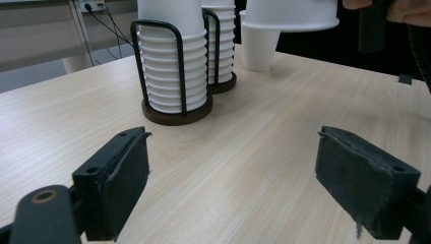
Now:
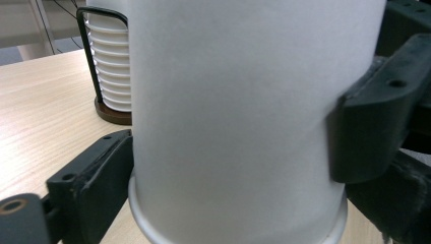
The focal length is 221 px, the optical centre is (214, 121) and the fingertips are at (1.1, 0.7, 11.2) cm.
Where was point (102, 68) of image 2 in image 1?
[150, 74]
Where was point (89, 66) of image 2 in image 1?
[139, 72]
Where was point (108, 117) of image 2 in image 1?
[155, 118]
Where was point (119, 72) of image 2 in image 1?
[166, 77]
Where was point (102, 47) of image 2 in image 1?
[151, 55]
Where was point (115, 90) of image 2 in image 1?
[162, 94]
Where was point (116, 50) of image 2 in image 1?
[164, 57]
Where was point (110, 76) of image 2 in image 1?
[157, 81]
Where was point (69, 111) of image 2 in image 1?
[118, 115]
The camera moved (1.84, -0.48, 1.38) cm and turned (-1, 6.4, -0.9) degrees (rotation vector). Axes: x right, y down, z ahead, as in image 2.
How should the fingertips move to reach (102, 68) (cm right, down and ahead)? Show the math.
Match in image 1: (150, 74)
Lens distortion: small
Corrected for the turn = (150, 74) rotated by (1, -6.4, 0.9) degrees = (123, 67)
Parallax in x = 123 - 102 = 21 px
Pixels from centre = 123 - 214 = -91 px
Depth = (focal length · move right - pixels from centre · move ahead) / parallax = (221 · 1.84 - (-91) · 1.38) / 21 = (406.64 - (-125.58)) / 21 = 532.22 / 21 = 25.3 cm
Right of the camera = (x - centre x) · depth / focal length = (102 - 214) · 25.3 / 221 = -12.8 cm
Down from the camera = (y - centre y) · depth / focal length = (68 - 121) · 25.3 / 221 = -6.1 cm
From the fingertips = (right, down, depth) - fingertips = (-12.8, -6.1, 25.3) - (1.1, 0.7, 11.2) = (-13.9, -6.8, 14.1) cm
Would closing now pinch that exact spot? no
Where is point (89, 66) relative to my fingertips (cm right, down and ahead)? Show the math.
Match in image 1: (139, 72)
Lens distortion: small
Corrected for the turn = (139, 72) rotated by (1, -6.4, 0.9) degrees = (111, 64)
Parallax in x = 111 - 89 = 22 px
Pixels from centre = 111 - 214 = -103 px
Depth = (focal length · move right - pixels from centre · move ahead) / parallax = (221 · 1.84 - (-103) · 1.38) / 22 = (406.64 - (-142.14)) / 22 = 548.78 / 22 = 24.9 cm
Right of the camera = (x - centre x) · depth / focal length = (89 - 214) · 24.9 / 221 = -14.1 cm
Down from the camera = (y - centre y) · depth / focal length = (66 - 121) · 24.9 / 221 = -6.2 cm
From the fingertips = (right, down, depth) - fingertips = (-14.1, -6.2, 24.9) - (1.1, 0.7, 11.2) = (-15.2, -6.9, 13.7) cm
Would closing now pinch that exact spot? no
